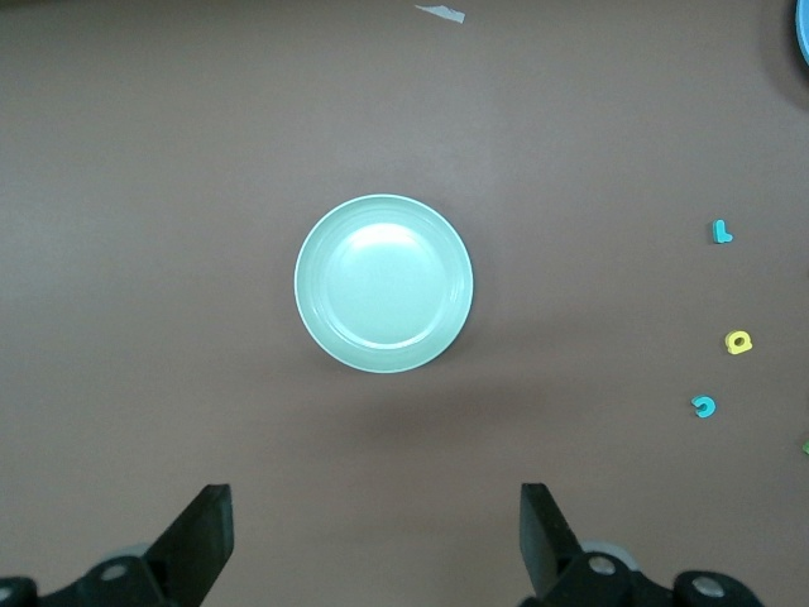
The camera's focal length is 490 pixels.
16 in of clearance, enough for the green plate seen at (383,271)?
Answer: Yes
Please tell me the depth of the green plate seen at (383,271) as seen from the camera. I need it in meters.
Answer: 0.551
